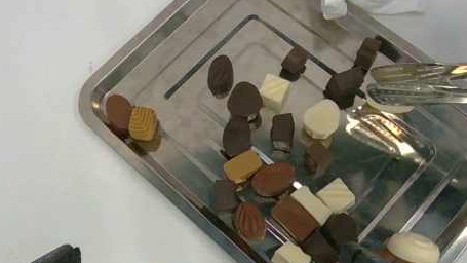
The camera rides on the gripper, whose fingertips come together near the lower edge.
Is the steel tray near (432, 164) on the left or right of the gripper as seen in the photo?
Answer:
Right, no doubt.
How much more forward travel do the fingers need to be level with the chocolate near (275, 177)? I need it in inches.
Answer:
6.7 in.
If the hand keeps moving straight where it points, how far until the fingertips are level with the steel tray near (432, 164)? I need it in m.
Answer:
About 0.184 m along the axis.
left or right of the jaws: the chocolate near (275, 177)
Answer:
Right, as far as I can tell.
